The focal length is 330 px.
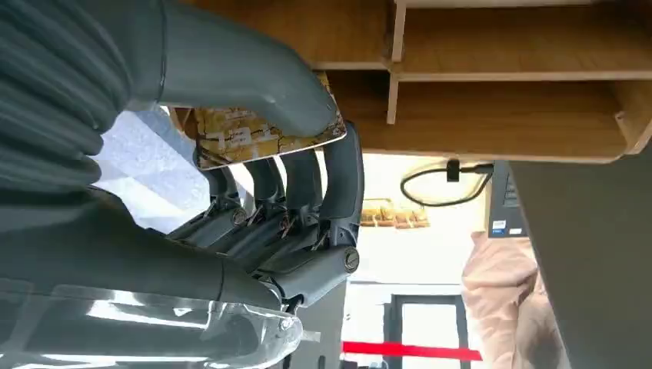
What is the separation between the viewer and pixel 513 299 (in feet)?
2.53

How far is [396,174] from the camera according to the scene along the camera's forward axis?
15.70 inches

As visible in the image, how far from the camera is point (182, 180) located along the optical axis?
6.227 ft

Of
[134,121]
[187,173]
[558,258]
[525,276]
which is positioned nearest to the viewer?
[558,258]

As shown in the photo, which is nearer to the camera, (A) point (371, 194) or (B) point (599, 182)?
(B) point (599, 182)

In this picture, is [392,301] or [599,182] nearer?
[599,182]

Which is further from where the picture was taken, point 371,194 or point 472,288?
point 472,288

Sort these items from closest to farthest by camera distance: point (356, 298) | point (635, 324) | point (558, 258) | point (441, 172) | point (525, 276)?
point (635, 324) → point (558, 258) → point (441, 172) → point (525, 276) → point (356, 298)

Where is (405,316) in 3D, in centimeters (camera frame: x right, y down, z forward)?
(80.0, 130.5, 335.1)

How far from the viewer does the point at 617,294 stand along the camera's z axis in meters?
0.16

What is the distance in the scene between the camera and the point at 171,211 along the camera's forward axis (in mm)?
2274

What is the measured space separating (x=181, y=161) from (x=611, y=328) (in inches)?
72.08

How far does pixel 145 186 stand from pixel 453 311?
289.9cm

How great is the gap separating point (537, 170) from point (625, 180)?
48 millimetres

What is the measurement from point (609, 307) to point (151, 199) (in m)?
2.37

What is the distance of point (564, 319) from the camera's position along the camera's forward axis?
15.8cm

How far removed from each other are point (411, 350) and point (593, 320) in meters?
1.04

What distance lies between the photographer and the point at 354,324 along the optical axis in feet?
11.42

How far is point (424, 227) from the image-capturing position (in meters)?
0.53

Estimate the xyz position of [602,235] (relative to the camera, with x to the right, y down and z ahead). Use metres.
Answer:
(0.150, 0.026, 0.179)

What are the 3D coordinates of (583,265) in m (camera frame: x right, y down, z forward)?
(0.134, 0.041, 0.172)

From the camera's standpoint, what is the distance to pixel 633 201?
0.18m

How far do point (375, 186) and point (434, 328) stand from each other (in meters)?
3.23
